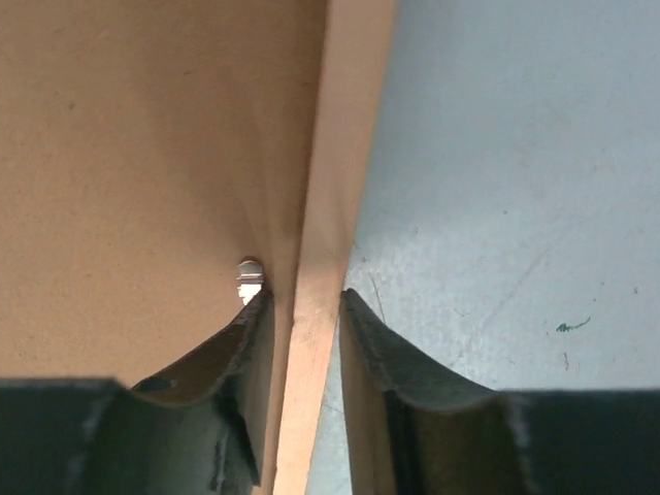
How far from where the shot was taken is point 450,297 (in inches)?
6.49

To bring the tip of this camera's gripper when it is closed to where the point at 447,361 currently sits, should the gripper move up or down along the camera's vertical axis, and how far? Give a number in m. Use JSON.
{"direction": "down", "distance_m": 0.029}

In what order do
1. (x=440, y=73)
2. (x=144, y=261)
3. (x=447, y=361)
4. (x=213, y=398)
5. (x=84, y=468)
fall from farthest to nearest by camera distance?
(x=447, y=361) > (x=144, y=261) > (x=440, y=73) > (x=213, y=398) > (x=84, y=468)

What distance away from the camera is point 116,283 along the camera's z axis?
0.157m

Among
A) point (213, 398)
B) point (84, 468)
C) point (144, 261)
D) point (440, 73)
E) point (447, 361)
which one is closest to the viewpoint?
point (84, 468)

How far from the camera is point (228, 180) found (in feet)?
0.456

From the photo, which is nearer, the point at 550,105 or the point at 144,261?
the point at 550,105

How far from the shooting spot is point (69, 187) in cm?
13.8

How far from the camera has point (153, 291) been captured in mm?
160

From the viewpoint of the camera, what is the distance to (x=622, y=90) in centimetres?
12.7

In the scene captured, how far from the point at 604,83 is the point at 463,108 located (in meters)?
0.039

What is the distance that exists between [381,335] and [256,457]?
0.038m

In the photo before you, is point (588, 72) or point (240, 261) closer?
point (588, 72)

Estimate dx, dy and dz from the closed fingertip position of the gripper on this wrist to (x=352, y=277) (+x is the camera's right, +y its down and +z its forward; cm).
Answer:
(1.6, -0.6, 1.1)

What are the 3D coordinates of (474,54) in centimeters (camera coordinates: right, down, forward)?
(3.9, -5.3, 12.2)

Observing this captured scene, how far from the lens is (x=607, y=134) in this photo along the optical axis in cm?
13.4

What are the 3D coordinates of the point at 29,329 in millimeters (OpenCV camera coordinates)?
(-118, 32, 167)

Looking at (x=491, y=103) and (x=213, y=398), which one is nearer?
(x=213, y=398)

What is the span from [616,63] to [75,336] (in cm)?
20.3

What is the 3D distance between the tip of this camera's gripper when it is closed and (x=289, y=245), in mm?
19

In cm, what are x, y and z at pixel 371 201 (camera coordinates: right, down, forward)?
(1.3, -1.5, 14.4)

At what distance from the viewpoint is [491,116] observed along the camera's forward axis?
0.428 feet

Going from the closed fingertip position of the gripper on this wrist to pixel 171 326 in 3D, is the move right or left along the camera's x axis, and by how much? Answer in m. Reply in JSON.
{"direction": "left", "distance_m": 0.053}

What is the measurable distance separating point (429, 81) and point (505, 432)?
0.111 metres

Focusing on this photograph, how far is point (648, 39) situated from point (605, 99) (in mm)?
17

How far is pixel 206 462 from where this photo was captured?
0.054 metres
